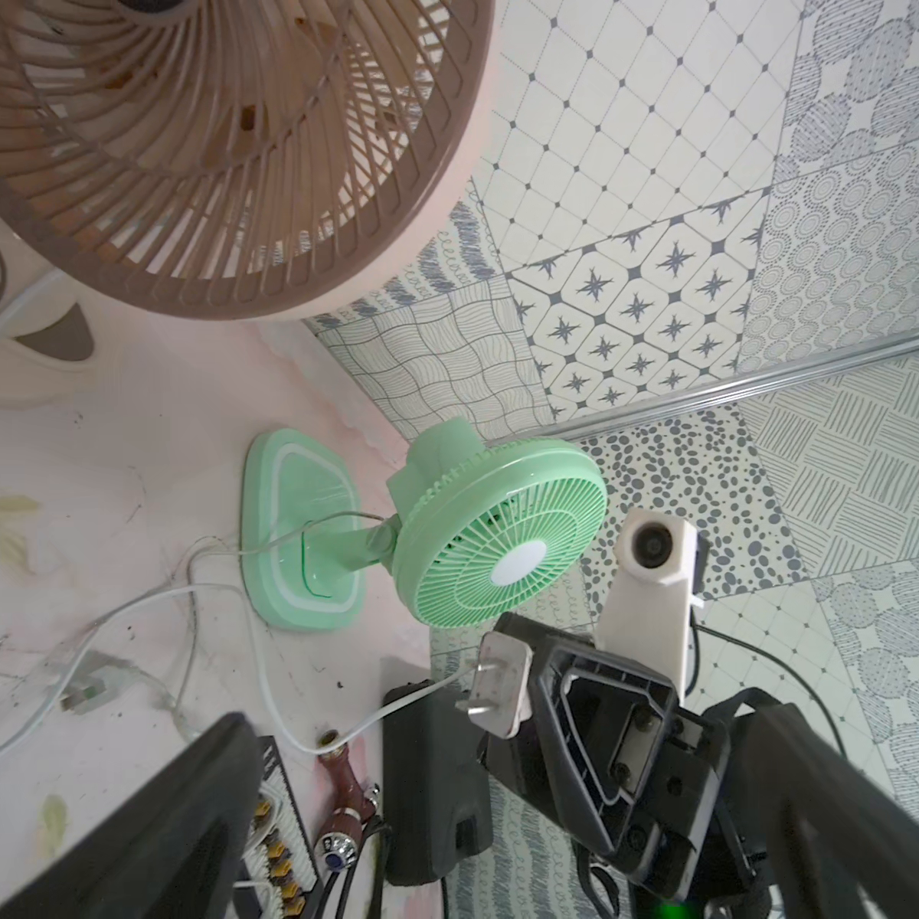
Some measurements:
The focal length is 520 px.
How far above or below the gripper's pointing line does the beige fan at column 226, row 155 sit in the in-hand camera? Up 9.3 cm
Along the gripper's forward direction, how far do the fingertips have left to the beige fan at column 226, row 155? About 16.3 cm
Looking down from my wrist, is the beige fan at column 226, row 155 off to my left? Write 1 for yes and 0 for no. 1
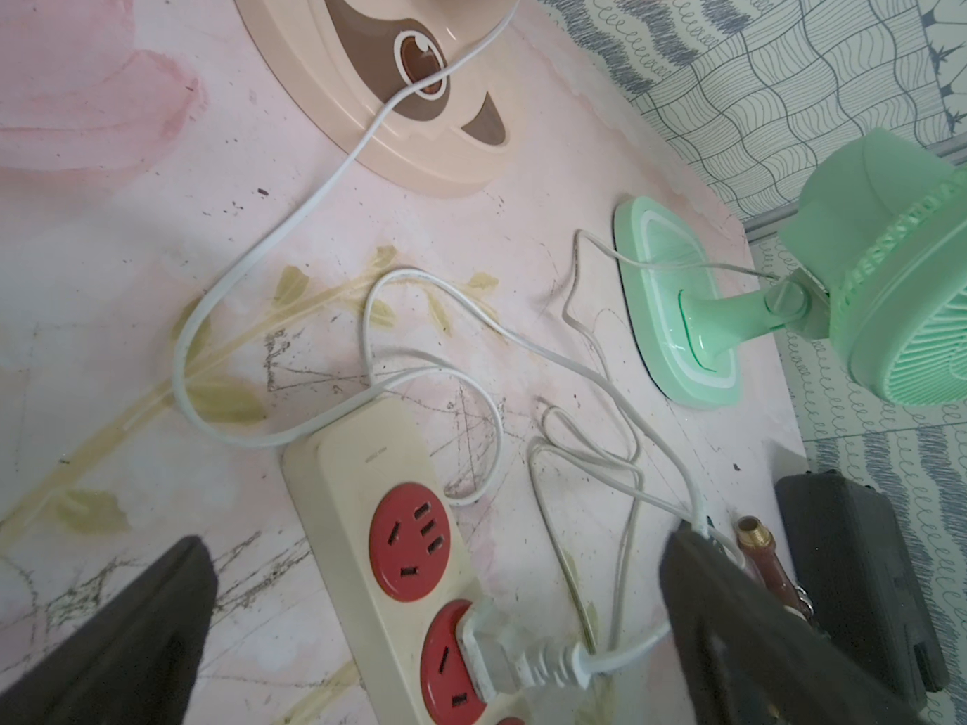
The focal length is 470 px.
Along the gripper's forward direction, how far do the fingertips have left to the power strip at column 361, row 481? About 6.2 cm
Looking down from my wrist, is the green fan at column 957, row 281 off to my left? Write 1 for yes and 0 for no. 0
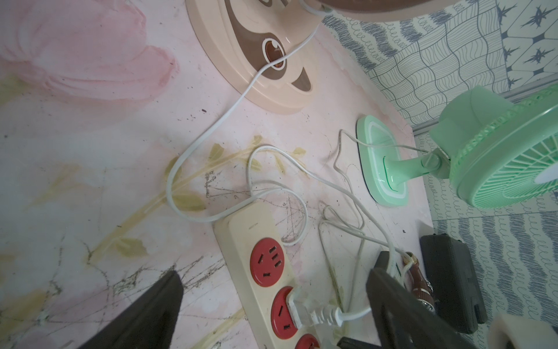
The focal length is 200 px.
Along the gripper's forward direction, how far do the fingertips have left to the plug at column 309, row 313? About 2.9 cm
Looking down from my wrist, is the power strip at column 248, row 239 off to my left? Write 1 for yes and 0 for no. 1
